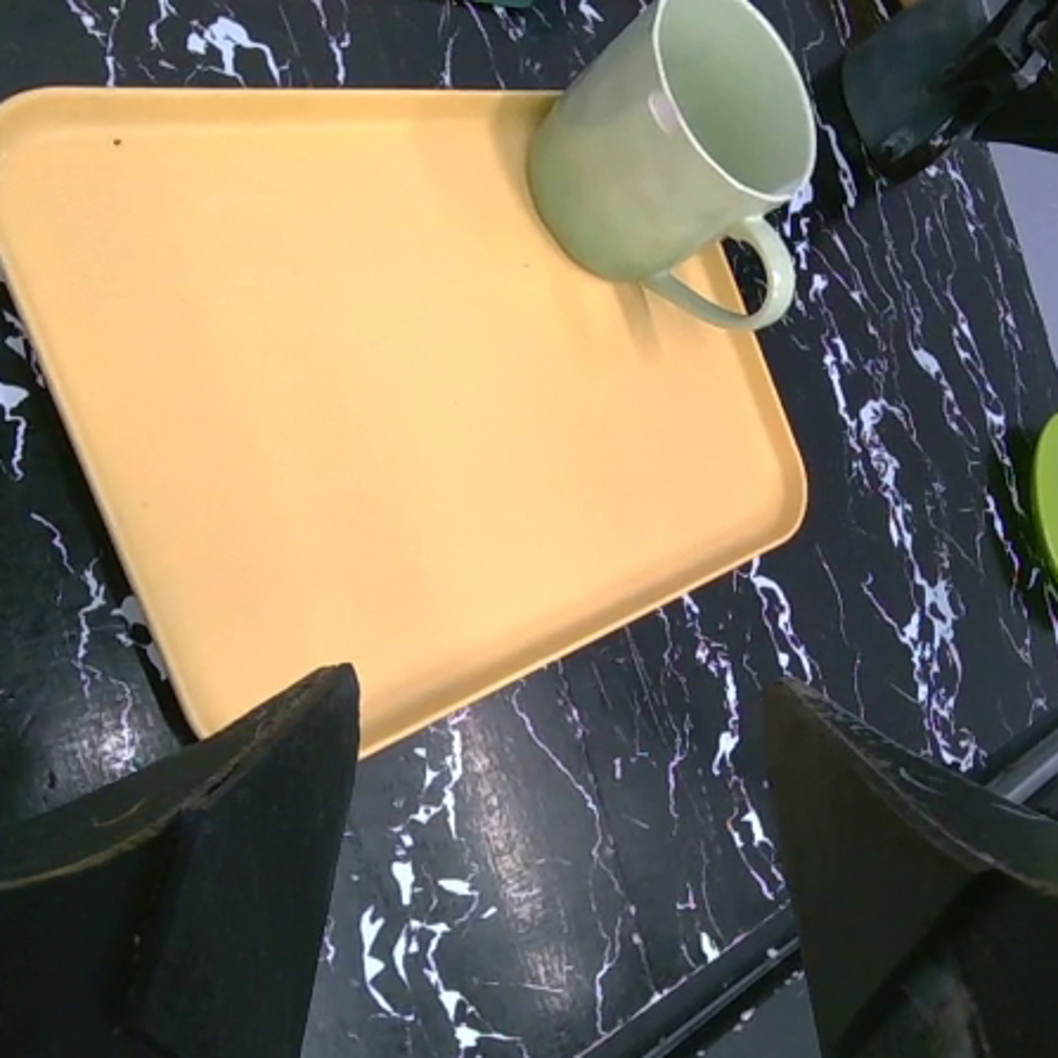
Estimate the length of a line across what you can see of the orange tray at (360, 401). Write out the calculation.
Actual size: about 22.3 cm
Edges: (289, 91), (530, 670)
Apparent size = sqrt((530 - 289)^2 + (670 - 91)^2) = 627 px
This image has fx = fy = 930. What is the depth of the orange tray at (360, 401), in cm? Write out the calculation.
Depth = focal length * actual size / apparent size = 930 * 22.3 / 627 = 33.1 cm
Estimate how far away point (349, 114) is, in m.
0.341
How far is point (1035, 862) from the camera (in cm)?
7.4
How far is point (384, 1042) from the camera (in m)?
0.292
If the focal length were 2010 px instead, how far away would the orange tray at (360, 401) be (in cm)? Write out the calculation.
Depth = focal length * actual size / apparent size = 2010 * 22.3 / 627 = 71.5 cm
